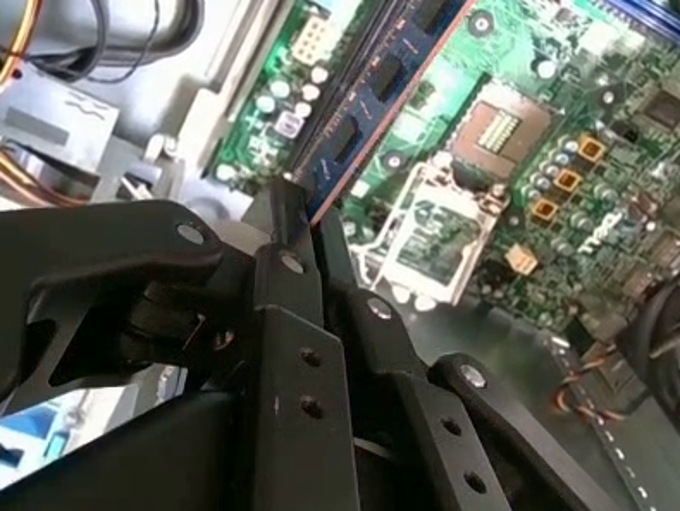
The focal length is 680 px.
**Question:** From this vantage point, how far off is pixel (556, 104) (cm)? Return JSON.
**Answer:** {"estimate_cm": 34.1}

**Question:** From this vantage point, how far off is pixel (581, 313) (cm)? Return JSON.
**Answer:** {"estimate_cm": 39.8}

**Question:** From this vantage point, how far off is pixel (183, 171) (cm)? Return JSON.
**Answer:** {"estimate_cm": 33.3}

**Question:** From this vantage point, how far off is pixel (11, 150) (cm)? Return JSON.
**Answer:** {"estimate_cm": 29.8}

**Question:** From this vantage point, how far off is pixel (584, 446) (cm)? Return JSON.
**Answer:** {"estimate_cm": 33.5}

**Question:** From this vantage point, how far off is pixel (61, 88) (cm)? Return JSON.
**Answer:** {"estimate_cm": 26.6}

